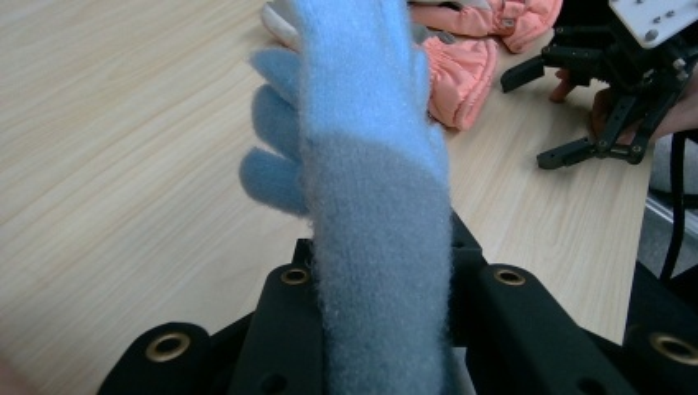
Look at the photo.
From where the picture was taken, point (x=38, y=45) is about 26.8 centimetres away.
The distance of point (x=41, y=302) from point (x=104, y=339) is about 4.0 centimetres.
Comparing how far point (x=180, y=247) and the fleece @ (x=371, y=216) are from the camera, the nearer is the fleece @ (x=371, y=216).
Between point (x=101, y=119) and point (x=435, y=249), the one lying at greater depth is point (x=101, y=119).
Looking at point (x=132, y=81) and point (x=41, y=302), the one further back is point (x=132, y=81).
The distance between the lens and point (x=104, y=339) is 18.7 centimetres.
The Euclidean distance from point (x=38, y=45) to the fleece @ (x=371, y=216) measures 33.2 centimetres.
